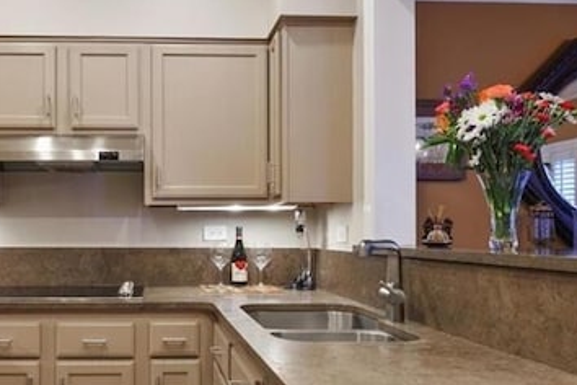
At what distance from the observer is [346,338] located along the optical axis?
2.09 meters

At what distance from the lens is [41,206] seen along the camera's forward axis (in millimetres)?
3148

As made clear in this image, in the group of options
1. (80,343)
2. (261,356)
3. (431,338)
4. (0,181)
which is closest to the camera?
(261,356)

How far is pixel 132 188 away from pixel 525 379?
2.35 metres

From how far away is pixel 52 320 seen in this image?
2531 mm

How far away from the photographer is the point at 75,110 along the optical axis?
290 cm

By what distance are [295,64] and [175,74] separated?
585 mm

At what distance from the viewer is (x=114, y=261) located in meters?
3.17

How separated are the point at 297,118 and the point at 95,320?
124 centimetres

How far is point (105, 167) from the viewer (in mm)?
3061

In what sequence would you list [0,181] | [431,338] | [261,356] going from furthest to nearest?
[0,181] → [431,338] → [261,356]

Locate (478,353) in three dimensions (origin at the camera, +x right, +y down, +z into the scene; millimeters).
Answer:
(461, 394, 1564)

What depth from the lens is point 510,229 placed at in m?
1.90

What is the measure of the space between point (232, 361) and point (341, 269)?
0.86 m

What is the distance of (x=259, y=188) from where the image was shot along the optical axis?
302 cm

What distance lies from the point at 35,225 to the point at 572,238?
9.00 ft

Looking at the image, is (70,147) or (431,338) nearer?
(431,338)

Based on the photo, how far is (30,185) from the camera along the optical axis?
3143 mm

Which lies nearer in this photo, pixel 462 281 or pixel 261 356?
pixel 261 356

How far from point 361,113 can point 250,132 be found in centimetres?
55

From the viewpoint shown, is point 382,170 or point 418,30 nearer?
point 382,170

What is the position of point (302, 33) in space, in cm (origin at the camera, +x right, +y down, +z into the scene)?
(6, -70, 287)

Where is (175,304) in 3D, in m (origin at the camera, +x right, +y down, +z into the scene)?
(-0.47, 0.47, 2.59)
